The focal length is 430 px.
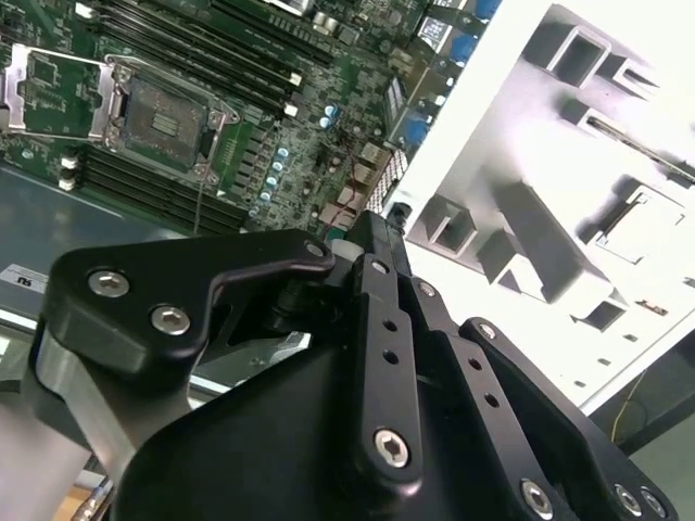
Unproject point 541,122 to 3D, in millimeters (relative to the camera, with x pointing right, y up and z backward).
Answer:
(153, 107, -334)

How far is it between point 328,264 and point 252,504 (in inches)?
2.49

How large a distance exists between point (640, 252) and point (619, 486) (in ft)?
1.198

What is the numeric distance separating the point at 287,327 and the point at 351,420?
0.047m

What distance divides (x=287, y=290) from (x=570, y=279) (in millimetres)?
202

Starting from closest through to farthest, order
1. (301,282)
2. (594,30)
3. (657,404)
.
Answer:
(301,282) → (594,30) → (657,404)

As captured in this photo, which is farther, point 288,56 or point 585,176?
point 585,176

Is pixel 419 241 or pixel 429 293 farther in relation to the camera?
pixel 419 241

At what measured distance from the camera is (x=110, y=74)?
0.306 m

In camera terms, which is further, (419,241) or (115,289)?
(419,241)

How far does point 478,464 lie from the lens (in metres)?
0.071

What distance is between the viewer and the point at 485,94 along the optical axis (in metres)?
0.171

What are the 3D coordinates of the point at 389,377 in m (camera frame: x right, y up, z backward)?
(0.008, -0.021, -0.077)

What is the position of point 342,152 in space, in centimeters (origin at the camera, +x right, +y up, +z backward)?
(-0.3, 8.4, -33.9)

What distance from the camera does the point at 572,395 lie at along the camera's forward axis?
1.649 feet

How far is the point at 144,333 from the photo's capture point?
66 mm

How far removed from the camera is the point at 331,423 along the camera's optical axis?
0.072 metres

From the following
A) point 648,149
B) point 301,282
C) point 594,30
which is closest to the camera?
point 301,282

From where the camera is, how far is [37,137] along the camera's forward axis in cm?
34.3

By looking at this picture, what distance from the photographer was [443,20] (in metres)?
0.240

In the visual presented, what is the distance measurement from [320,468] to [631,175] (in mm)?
389

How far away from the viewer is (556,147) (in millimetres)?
344

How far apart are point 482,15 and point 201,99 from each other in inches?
8.57
